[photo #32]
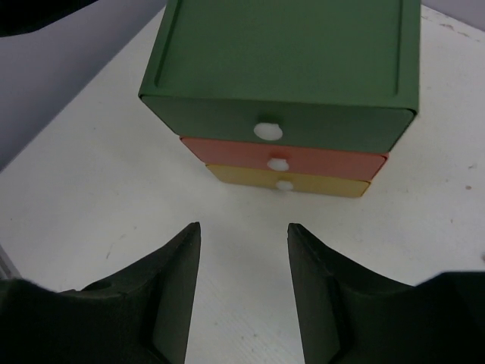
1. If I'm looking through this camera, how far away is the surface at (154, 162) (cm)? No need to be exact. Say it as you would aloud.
forty-five centimetres
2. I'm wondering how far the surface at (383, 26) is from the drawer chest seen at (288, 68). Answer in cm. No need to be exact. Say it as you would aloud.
seven centimetres
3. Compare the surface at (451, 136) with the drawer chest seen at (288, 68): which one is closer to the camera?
the drawer chest seen at (288, 68)
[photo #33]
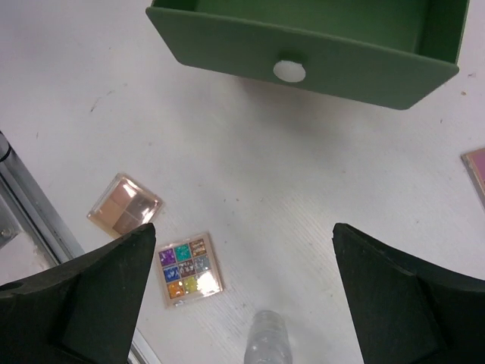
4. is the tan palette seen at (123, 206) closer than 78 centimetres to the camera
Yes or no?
yes
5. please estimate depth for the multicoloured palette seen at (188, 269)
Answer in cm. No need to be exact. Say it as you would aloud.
thirty-five centimetres
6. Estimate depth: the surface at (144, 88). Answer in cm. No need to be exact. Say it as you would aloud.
thirty-nine centimetres
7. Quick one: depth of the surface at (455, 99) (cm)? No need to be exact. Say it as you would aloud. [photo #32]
thirty-nine centimetres
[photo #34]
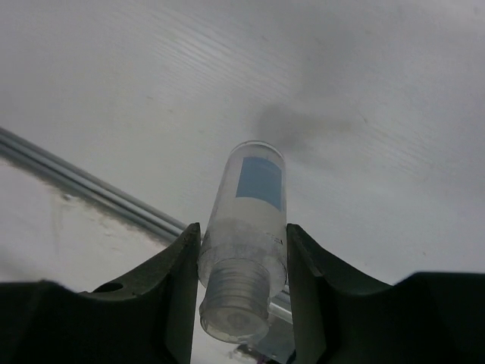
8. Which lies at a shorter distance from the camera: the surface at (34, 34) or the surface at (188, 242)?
the surface at (188, 242)
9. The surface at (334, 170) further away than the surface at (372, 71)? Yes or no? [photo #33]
yes
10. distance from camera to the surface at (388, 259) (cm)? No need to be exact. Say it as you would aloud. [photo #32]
thirty-five centimetres
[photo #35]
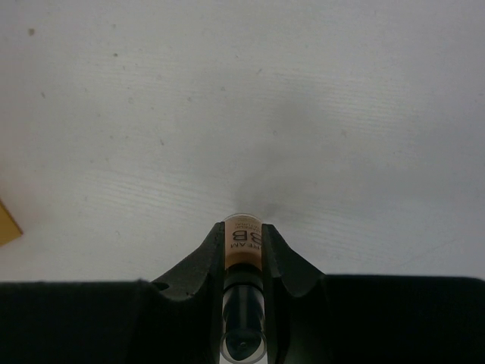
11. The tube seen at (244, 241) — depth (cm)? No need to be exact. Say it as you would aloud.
fourteen centimetres
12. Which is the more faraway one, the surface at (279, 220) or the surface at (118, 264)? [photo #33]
the surface at (279, 220)
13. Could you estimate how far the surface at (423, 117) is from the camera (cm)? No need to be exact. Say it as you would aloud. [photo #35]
twenty centimetres
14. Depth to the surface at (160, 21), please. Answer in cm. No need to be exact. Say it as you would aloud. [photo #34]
twenty-two centimetres
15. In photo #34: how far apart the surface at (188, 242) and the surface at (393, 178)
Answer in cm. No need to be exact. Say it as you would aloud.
eighteen centimetres
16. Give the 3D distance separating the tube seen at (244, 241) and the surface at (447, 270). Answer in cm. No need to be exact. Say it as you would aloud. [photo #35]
nineteen centimetres
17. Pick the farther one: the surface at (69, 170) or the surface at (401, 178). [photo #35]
the surface at (69, 170)
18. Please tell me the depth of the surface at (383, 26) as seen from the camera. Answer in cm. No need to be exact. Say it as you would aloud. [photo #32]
nineteen centimetres
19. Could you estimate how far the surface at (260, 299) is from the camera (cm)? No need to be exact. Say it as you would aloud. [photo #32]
thirty-six centimetres
